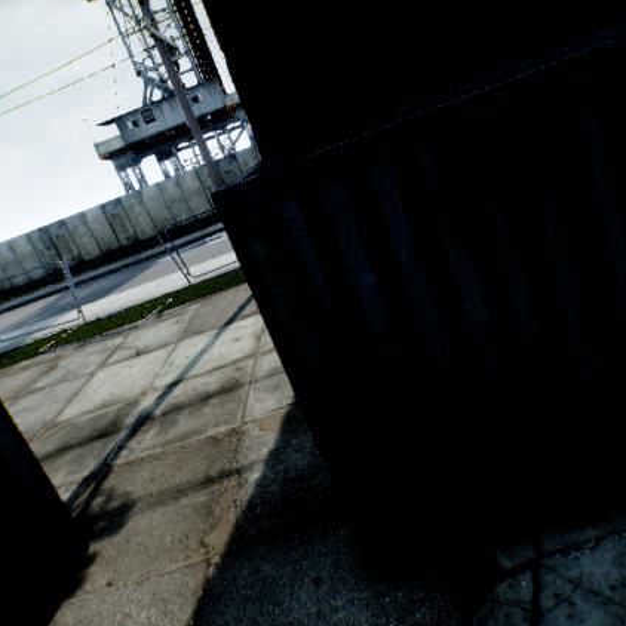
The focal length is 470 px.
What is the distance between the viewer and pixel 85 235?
2795 centimetres

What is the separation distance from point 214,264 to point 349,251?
46.8 feet

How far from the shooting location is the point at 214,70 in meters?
34.2

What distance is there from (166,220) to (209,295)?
16728 millimetres

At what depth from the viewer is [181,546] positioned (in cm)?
476

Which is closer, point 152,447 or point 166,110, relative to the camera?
point 152,447

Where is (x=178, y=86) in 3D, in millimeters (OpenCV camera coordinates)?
(-2989, -5051, 10026)

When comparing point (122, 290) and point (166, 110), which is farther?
point (166, 110)

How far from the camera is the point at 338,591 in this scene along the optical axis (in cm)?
376

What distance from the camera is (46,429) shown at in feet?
28.0

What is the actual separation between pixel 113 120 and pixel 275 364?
93.1ft

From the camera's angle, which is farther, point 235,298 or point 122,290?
point 122,290

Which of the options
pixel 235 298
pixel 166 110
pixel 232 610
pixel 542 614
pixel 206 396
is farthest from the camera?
pixel 166 110

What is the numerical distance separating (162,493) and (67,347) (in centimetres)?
925

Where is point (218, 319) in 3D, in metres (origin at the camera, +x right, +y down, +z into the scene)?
(-2.11, 0.10, 10.69)

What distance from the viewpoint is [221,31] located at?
4664 mm

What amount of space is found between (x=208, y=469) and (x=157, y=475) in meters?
0.74

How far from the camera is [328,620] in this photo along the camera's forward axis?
11.8ft

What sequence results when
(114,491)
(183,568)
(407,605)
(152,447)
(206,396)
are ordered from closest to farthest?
1. (407,605)
2. (183,568)
3. (114,491)
4. (152,447)
5. (206,396)

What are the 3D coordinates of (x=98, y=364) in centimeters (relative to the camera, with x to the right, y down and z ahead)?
(-486, 111, 1088)

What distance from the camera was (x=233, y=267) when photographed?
15.0 meters

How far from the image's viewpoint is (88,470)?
669 cm

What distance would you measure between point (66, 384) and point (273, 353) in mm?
5311
